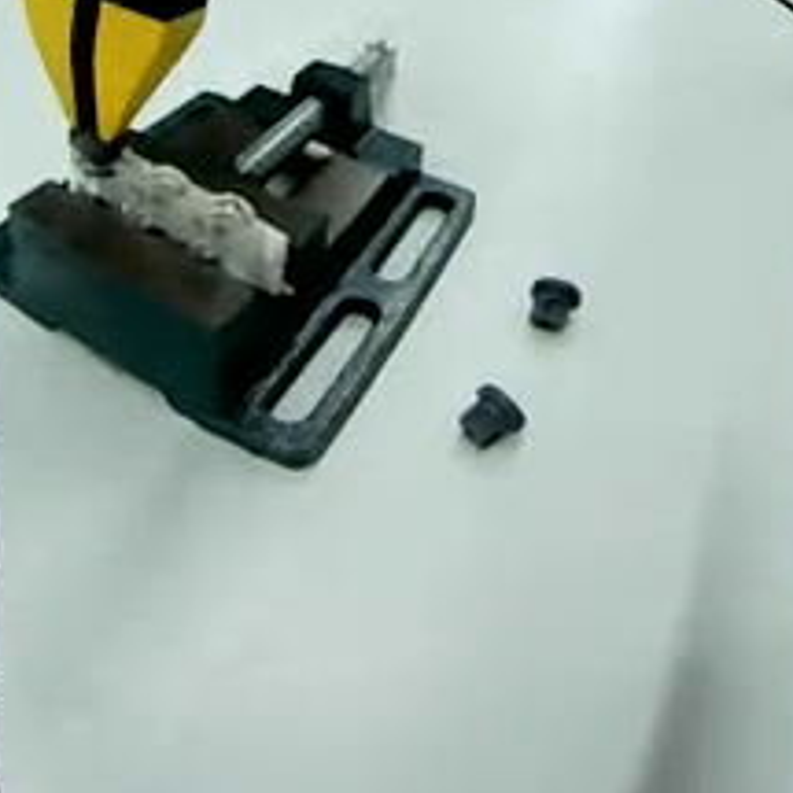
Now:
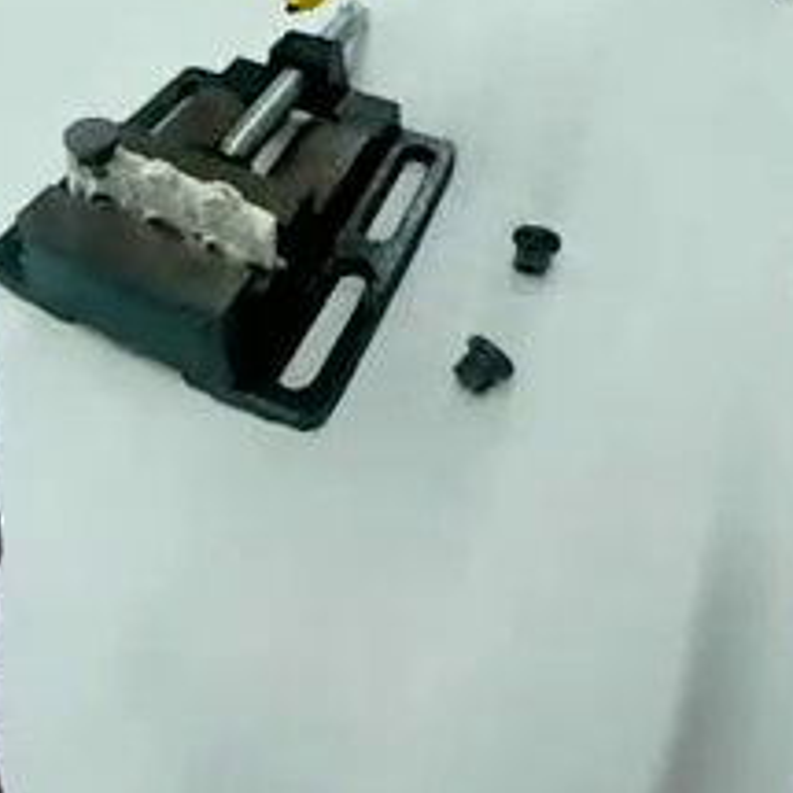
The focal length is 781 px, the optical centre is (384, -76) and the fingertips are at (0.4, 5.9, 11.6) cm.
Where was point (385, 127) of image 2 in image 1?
[405, 168]
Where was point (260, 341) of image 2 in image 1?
[255, 367]
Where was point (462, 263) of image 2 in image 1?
[476, 312]
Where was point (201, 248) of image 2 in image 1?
[201, 262]
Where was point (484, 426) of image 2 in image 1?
[488, 478]
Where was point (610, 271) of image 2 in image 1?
[626, 328]
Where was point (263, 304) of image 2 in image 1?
[262, 329]
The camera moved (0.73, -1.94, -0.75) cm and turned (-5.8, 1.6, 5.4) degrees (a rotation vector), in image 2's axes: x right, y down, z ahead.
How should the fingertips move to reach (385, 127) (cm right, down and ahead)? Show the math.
In image 1: (405, 168)
Lens distortion: small
With the camera's turn undone = (405, 168) rotated by (5.8, -1.6, -5.4) degrees = (402, 82)
Parallax in y = 82 - 127 = -45 px
Pixels from centre = 82 - (-76) = 158 px
Depth = (focal length × move down - pixels from centre × move ahead) / parallax = (781 × (-1.94) - 158 × (-0.75)) / (-45) = (-1515.14 - (-118.5)) / (-45) = -1396.64 / (-45) = 31.0 cm
Right of the camera ≈ 0.0 cm
Down from the camera ≈ 8.3 cm
From the fingertips = (right, down, depth) - fingertips = (0.0, 8.3, 31.0) - (0.4, 5.9, 11.6) = (-0.4, 2.4, 19.4) cm
Between the fingers? no
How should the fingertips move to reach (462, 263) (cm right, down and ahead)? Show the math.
In image 1: (476, 312)
Lens distortion: too large to triangulate
Depth by eye ≈ 27.0 cm
Right of the camera ≈ 2.9 cm
Down from the camera ≈ 12.6 cm
From the fingertips = (right, down, depth) - fingertips = (2.9, 12.6, 27.0) - (0.4, 5.9, 11.6) = (2.5, 6.7, 15.4) cm
Between the fingers? no
